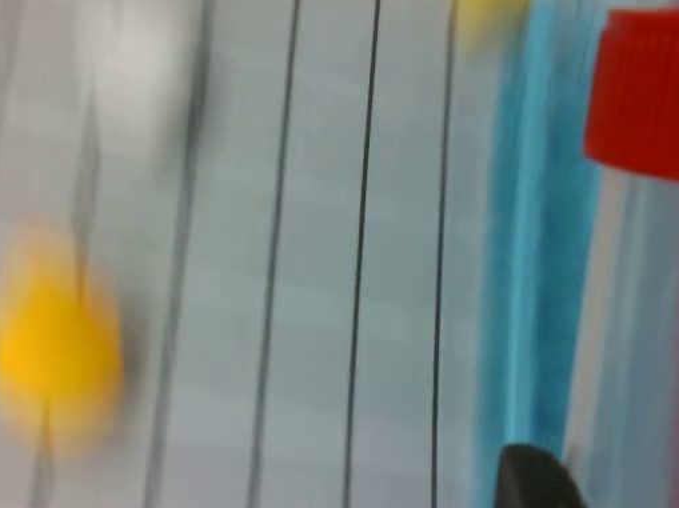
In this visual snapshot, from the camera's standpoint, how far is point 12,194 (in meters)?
0.336

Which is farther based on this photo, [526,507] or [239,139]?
[239,139]

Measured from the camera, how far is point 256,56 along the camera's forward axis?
41.0cm

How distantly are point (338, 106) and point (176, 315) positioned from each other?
0.473ft

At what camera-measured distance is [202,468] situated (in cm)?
32.9

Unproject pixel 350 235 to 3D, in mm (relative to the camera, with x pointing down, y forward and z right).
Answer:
(-9, 394, 5)

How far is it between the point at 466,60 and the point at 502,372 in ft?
0.598

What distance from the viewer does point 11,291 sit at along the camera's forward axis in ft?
1.060

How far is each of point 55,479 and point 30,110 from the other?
6.22 inches

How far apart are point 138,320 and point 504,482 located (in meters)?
0.258

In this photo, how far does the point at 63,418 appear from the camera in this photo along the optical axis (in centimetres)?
31.5

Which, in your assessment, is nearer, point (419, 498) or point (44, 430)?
point (44, 430)

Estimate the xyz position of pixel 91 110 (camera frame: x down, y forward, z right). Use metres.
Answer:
(-0.065, 0.362, -0.111)

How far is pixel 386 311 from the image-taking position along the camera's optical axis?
15.25 inches

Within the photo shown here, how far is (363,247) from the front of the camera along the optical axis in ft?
1.296

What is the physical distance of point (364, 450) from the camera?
1.176ft

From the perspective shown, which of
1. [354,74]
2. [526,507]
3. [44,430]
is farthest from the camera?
[354,74]

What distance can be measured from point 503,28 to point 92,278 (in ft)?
0.935

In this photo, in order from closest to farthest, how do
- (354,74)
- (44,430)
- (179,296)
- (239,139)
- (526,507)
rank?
(526,507)
(44,430)
(179,296)
(239,139)
(354,74)

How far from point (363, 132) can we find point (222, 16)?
0.092 m

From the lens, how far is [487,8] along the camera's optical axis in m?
0.488

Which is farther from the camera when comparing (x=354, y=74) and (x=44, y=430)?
(x=354, y=74)

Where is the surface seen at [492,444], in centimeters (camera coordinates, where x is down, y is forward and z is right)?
(8.9, 37.5, 7.1)
